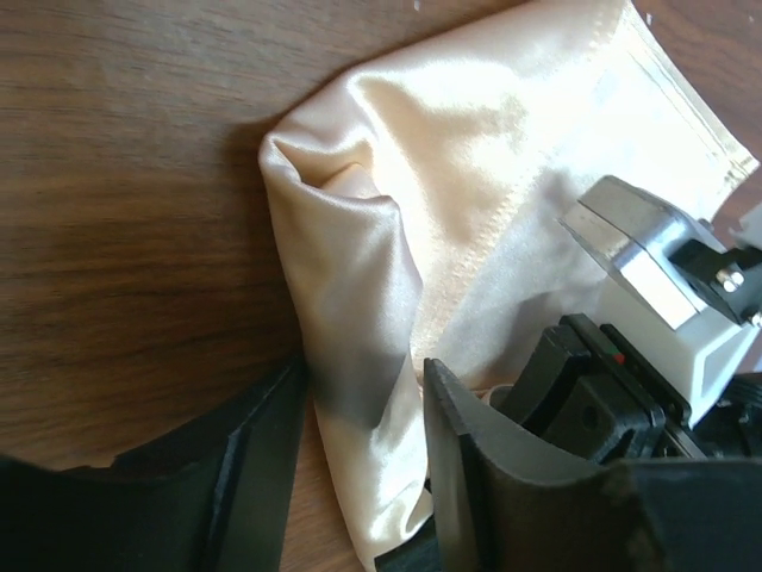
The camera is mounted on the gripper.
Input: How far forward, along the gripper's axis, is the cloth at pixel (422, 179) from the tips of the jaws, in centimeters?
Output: about 4cm
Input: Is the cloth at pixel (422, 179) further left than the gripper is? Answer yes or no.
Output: no
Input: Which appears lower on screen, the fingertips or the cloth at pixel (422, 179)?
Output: the fingertips
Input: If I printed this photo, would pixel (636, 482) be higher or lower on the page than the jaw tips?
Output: lower
